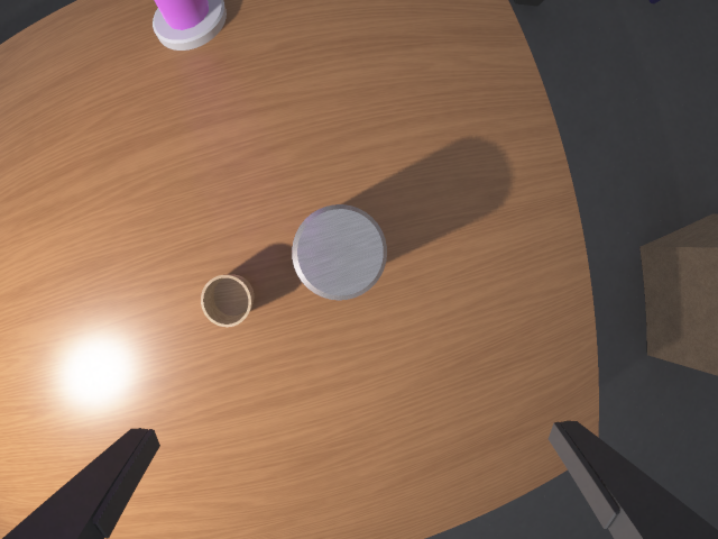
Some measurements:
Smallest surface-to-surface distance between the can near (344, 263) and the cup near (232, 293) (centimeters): 5 cm
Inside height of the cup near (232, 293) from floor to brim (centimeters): 4 cm
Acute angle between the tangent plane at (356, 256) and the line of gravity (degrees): 90 deg
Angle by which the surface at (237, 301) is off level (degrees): 0 deg
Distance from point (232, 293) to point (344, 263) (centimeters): 15 cm
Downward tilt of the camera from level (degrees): 80 deg
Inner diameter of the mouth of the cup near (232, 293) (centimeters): 4 cm
